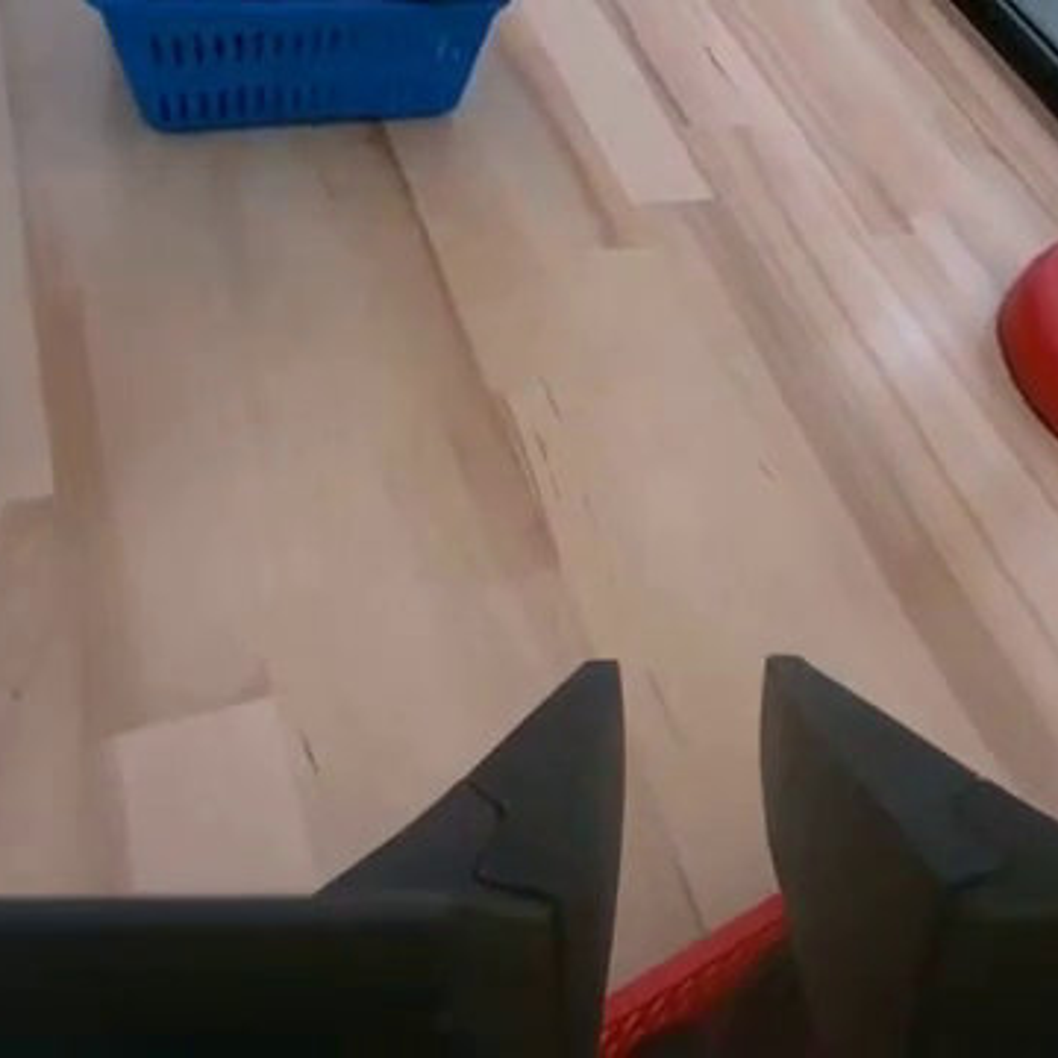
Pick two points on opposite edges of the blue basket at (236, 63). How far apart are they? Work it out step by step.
Real size ≈ 12.9 cm
Edges: (124, 66), (471, 66)
Size in the image = 471 - 124 = 347 px
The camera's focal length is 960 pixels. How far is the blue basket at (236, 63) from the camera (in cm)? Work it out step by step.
Depth = focal length · real size / size in the image = 960 · 12.9 / 347 = 35.7 cm
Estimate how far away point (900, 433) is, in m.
0.374
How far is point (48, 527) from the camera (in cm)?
27.1
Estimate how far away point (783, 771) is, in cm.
9.6
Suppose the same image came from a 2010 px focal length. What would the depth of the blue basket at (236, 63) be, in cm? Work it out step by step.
Depth = focal length · real size / size in the image = 2010 · 12.9 / 347 = 74.7 cm
